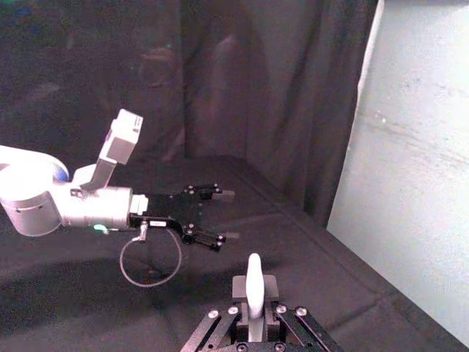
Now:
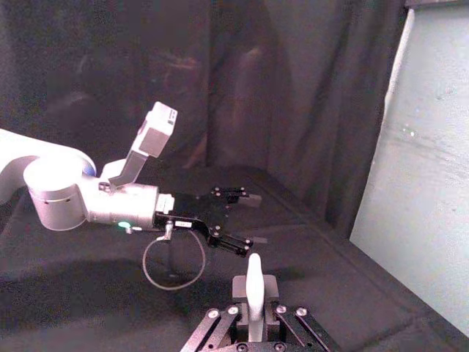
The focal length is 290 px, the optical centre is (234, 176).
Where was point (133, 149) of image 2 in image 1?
[100, 156]
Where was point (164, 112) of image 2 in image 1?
[129, 120]
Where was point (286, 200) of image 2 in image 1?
[263, 189]
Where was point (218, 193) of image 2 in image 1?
[191, 191]
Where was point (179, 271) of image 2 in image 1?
[158, 267]
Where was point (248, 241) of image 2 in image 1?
[220, 237]
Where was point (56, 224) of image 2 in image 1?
[30, 230]
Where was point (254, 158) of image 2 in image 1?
[233, 147]
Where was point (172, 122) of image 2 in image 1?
[137, 130]
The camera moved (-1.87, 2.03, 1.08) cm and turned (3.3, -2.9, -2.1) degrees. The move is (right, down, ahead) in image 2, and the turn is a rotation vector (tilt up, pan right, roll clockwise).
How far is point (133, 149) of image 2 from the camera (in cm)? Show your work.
In image 1: (100, 156)
Lens distortion: small
With the camera's turn undone = (100, 156) rotated by (-3.3, 2.9, 2.1) degrees = (118, 168)
Shift in y = 168 − 149 = 19 px
Pixels from centre = 168 − 176 = -8 px
Depth = (focal length × move down − pixels from centre × move ahead) ÷ shift = (290 × 2.03 − (-8) × 1.08) ÷ 19 = (588.7 − (-8.64)) ÷ 19 = 597.34 ÷ 19 = 31.4 cm
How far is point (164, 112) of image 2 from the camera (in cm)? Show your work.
In image 1: (129, 120)
Lens distortion: small
With the camera's turn undone = (129, 120) rotated by (-3.3, 2.9, 2.1) degrees = (148, 134)
Shift in y = 134 − 112 = 22 px
Pixels from centre = 134 − 176 = -42 px
Depth = (focal length × move down − pixels from centre × move ahead) ÷ shift = (290 × 2.03 − (-42) × 1.08) ÷ 22 = (588.7 − (-45.36)) ÷ 22 = 634.06 ÷ 22 = 28.8 cm
